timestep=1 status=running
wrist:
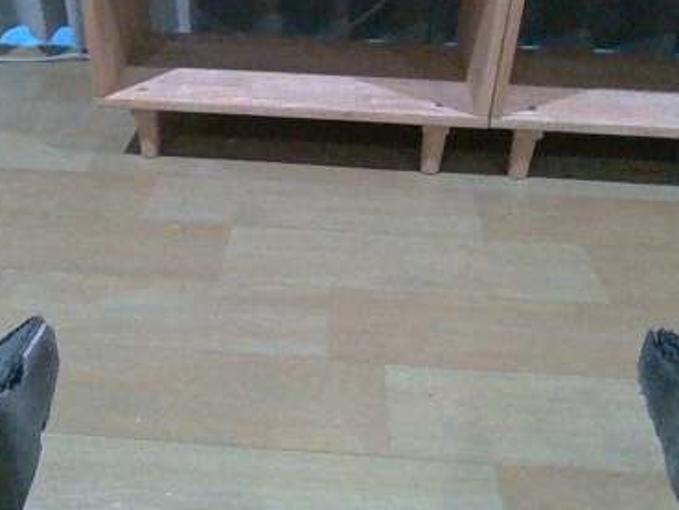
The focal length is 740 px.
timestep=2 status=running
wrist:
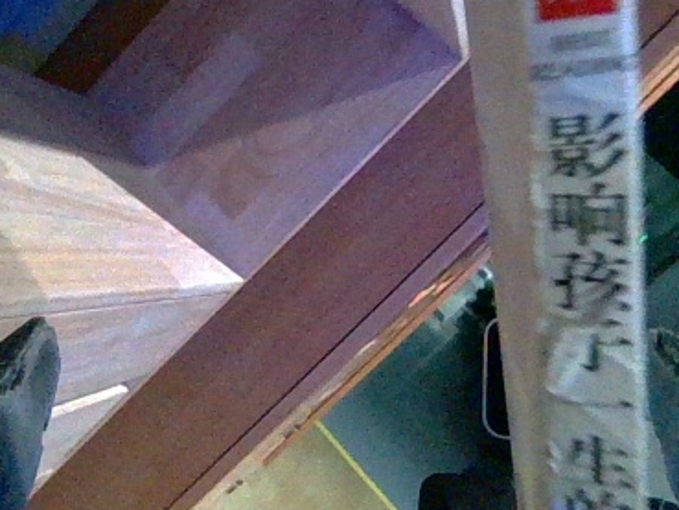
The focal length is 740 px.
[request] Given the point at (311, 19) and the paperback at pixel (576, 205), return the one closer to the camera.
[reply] I'd say the paperback at pixel (576, 205).
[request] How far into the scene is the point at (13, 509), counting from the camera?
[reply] Roughly 8.7 centimeters from the viewpoint.
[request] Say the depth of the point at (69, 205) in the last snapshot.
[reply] The depth is 52.8 centimeters.
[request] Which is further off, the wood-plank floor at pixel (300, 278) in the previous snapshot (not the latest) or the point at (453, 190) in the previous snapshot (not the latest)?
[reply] My answer is the point at (453, 190) in the previous snapshot (not the latest).
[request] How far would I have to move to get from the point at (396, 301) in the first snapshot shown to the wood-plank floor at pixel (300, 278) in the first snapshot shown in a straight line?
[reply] Around 12.6 centimeters.
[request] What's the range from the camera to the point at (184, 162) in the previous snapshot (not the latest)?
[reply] Around 116.8 centimeters.
